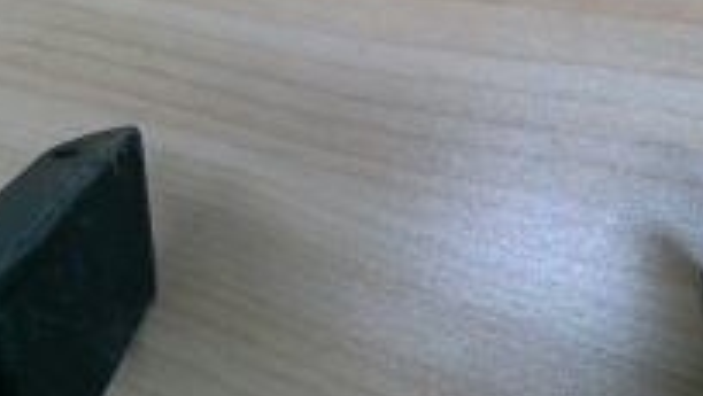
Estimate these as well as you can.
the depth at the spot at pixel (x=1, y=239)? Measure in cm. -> 6.6 cm
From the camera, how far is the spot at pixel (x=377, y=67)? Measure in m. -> 0.116 m
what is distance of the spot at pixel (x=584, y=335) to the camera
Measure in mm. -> 100 mm
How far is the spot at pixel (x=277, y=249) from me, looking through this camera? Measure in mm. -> 106 mm
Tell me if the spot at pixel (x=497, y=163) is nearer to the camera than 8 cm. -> no
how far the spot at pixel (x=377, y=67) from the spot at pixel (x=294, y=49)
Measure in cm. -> 1.4 cm
